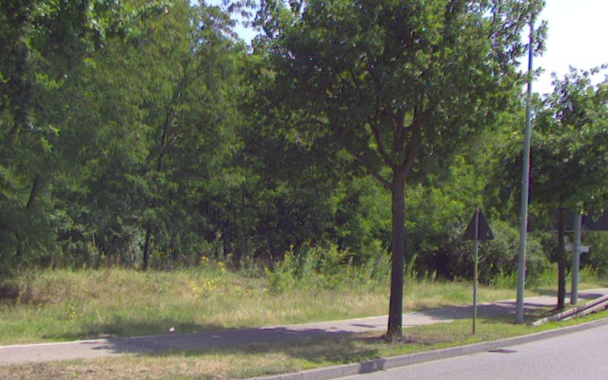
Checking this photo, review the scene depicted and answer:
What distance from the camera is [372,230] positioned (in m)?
33.3

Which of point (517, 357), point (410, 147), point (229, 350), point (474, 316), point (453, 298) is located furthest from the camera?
point (453, 298)

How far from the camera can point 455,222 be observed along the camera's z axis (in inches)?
1410

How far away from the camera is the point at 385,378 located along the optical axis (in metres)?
11.3

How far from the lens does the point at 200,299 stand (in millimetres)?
18848

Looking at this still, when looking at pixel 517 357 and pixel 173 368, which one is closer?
pixel 173 368

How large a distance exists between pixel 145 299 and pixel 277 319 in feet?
11.4

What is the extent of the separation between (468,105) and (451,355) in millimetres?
4472

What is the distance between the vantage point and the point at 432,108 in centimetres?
1558

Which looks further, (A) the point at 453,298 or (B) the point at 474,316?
(A) the point at 453,298

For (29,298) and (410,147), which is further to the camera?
(29,298)

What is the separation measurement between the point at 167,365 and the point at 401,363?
452 cm

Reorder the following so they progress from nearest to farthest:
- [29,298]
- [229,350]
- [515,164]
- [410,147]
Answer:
1. [229,350]
2. [410,147]
3. [29,298]
4. [515,164]

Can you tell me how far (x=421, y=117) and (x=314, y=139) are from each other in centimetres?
221

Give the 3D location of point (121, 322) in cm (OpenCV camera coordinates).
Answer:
(-383, 268, 1554)

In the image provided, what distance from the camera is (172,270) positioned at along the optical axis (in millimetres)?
27023

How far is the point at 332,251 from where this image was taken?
28.5 m

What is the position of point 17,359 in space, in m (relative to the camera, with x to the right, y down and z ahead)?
(-4.20, 2.39, 10.54)

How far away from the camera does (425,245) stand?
35119 mm

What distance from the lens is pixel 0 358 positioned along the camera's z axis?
1075 centimetres

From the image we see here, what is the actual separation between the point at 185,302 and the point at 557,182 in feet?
36.8

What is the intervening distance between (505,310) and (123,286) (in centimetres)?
1160

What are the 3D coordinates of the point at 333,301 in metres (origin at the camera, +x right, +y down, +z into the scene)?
(0.82, 3.17, 22.54)
